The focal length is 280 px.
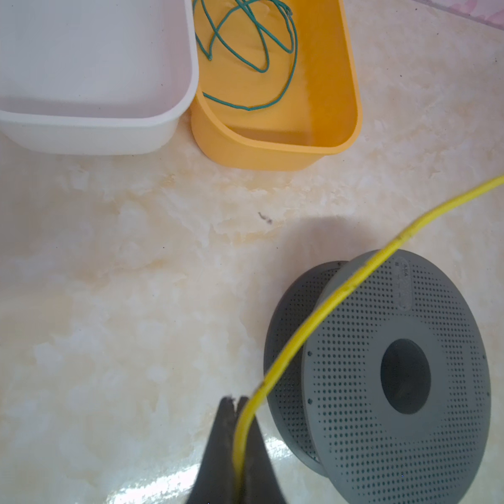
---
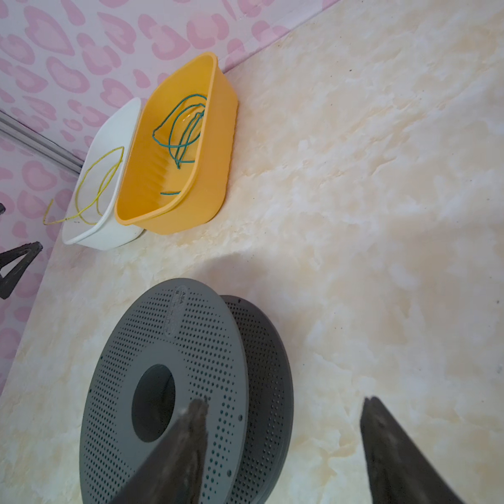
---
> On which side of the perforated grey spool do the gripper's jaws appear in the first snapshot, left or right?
Left.
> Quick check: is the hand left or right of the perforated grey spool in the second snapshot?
Right.
